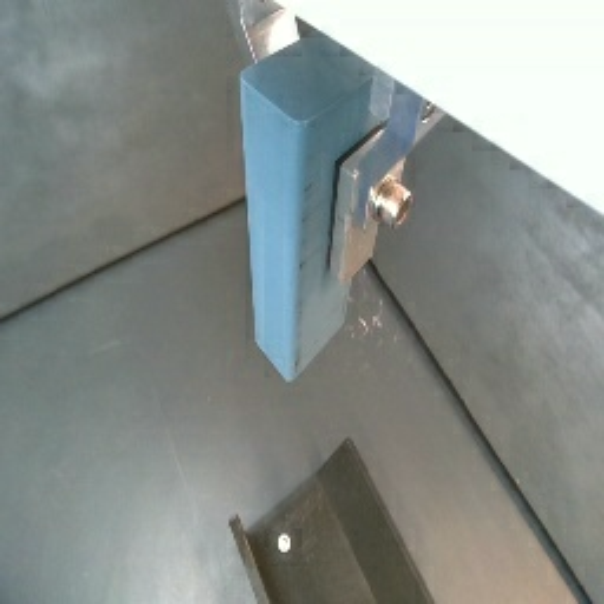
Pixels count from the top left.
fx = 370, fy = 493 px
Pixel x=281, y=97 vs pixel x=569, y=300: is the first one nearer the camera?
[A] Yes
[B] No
A
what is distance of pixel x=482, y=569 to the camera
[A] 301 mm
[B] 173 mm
A
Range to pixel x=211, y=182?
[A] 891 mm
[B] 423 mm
B
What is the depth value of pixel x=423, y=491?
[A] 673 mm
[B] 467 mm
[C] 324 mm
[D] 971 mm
C
